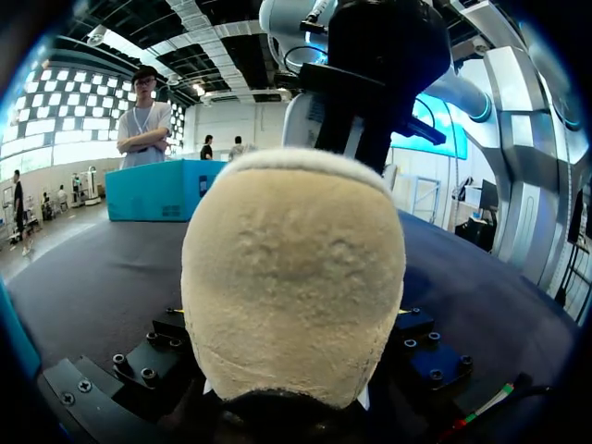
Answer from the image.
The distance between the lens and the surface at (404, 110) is 100mm.
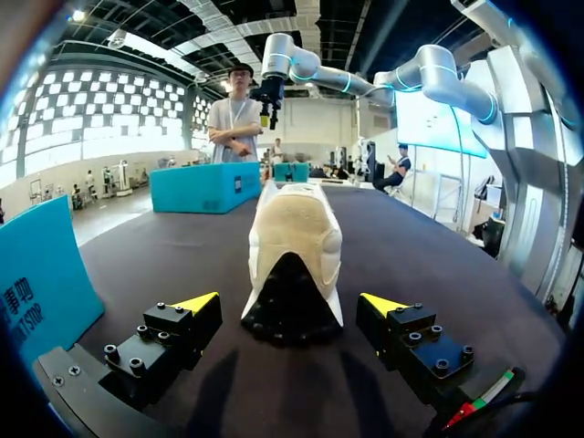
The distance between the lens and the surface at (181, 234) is 369mm.
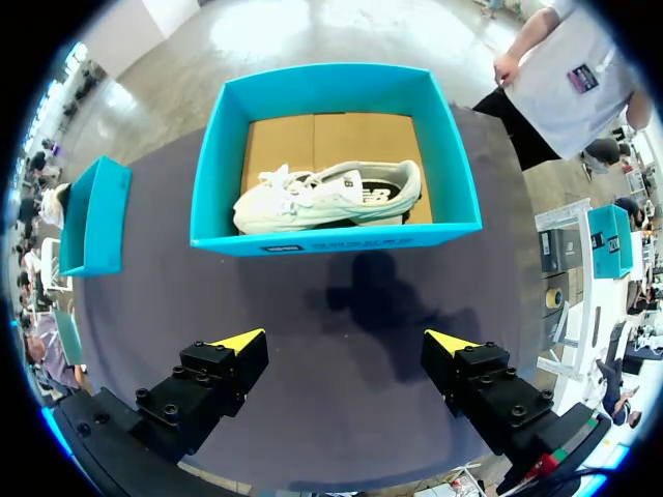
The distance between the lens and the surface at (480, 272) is 373mm.
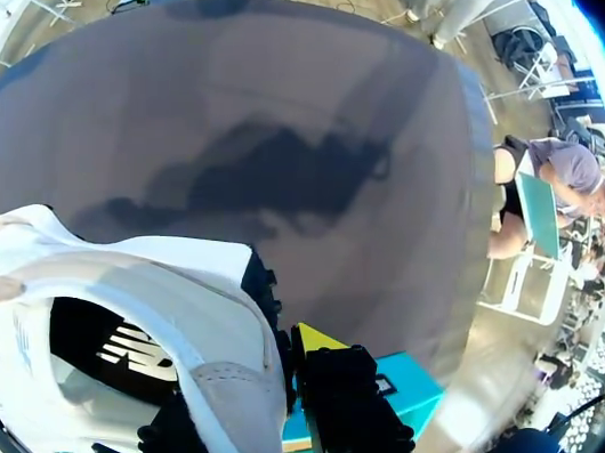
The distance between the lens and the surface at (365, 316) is 373mm.
